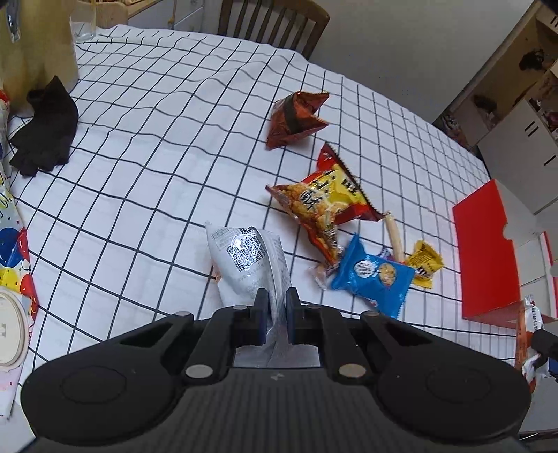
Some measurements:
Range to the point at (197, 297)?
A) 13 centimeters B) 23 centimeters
B)
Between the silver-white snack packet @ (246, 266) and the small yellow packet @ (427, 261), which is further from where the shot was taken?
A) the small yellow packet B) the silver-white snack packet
A)
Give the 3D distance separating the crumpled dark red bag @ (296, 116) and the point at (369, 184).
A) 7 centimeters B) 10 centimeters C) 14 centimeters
C)
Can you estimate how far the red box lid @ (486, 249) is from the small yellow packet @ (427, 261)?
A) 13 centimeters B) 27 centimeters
A)
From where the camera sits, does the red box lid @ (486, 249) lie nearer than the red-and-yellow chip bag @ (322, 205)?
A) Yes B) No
B)
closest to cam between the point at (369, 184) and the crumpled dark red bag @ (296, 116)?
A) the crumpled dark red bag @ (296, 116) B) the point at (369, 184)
A)
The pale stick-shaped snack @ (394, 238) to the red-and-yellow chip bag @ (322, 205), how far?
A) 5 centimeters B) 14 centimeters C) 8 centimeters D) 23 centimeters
B)
